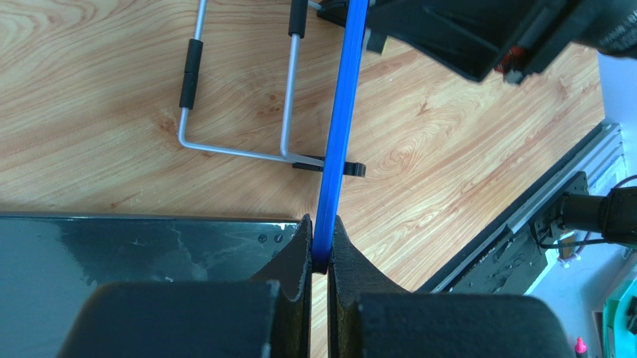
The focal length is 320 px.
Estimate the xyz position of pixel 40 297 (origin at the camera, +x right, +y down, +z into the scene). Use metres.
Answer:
(-0.181, 0.074, 0.205)

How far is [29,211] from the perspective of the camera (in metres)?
0.210

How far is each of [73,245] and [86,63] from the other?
0.408ft

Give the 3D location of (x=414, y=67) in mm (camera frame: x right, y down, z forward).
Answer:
(108, -135, 380)

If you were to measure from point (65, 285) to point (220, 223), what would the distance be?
107mm

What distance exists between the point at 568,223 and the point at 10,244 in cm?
71.2

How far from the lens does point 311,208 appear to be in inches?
12.57

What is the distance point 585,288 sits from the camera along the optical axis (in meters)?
0.654

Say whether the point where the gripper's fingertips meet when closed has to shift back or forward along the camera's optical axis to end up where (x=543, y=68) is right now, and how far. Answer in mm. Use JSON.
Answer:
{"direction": "forward", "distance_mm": 20}

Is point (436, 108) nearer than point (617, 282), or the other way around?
point (436, 108)

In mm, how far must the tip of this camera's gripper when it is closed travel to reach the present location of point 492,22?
136

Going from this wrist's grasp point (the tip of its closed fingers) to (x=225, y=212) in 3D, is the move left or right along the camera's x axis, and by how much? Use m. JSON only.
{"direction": "left", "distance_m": 0.082}

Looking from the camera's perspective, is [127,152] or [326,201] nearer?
[326,201]

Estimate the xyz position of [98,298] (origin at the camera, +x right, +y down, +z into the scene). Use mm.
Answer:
(-24, 12, 34)

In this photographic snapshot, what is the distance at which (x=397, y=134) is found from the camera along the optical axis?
14.66 inches

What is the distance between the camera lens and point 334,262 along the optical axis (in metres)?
0.092

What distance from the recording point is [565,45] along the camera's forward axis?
15.6cm

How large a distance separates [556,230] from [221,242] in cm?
57.3

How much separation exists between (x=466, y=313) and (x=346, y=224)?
311 mm

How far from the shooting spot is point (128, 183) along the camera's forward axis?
0.780 ft

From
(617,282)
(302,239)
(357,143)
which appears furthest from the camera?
(617,282)

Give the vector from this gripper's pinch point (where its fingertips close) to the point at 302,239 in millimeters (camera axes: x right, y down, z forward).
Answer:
(-6, 1, -38)

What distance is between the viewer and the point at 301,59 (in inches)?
11.97

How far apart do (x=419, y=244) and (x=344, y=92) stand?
332 millimetres

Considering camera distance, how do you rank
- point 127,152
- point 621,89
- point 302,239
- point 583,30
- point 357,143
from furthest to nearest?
point 621,89 → point 357,143 → point 127,152 → point 583,30 → point 302,239

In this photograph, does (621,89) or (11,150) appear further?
(621,89)

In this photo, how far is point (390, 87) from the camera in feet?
1.190
